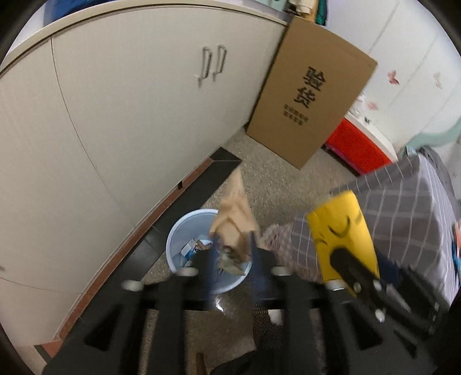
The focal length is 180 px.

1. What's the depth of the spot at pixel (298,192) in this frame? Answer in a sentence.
The spot at pixel (298,192) sits about 100.1 centimetres away.
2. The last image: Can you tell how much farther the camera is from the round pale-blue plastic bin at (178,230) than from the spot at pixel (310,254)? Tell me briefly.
Roughly 15.1 centimetres.
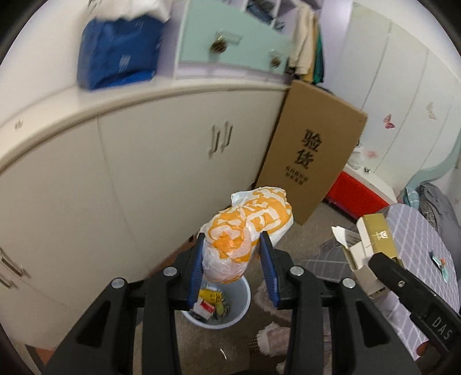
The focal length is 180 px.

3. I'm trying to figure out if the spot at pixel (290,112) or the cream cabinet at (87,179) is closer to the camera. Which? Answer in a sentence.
That would be the cream cabinet at (87,179).
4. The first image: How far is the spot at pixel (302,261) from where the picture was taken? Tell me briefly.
38.4 centimetres.
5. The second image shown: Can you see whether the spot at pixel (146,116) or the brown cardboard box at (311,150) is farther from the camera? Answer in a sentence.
The brown cardboard box at (311,150) sits farther back.
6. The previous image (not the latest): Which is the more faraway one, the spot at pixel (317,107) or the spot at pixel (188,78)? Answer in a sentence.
The spot at pixel (317,107) is the farther one.
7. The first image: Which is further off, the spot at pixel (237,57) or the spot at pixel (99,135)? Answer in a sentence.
I think the spot at pixel (237,57).
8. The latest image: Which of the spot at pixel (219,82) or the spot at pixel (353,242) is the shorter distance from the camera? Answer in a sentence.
That would be the spot at pixel (353,242).
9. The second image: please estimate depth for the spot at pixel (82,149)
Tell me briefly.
Close to 23.1 centimetres.
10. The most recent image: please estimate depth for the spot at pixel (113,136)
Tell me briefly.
Depth: 27.9 centimetres.
